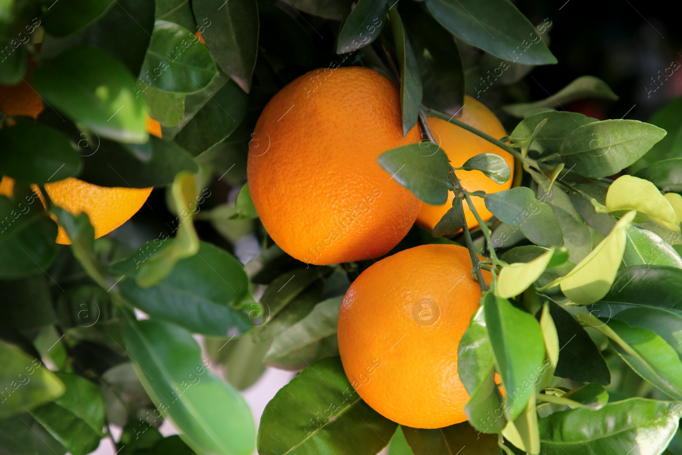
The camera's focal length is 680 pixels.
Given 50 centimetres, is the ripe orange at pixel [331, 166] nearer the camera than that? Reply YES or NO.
YES

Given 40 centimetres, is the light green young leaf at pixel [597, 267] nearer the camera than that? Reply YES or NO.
YES

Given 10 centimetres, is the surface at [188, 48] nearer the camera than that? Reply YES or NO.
NO

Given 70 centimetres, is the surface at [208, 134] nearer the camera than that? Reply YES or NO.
YES

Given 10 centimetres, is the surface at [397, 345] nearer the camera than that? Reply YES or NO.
NO

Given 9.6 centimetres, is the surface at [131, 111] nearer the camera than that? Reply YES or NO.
NO

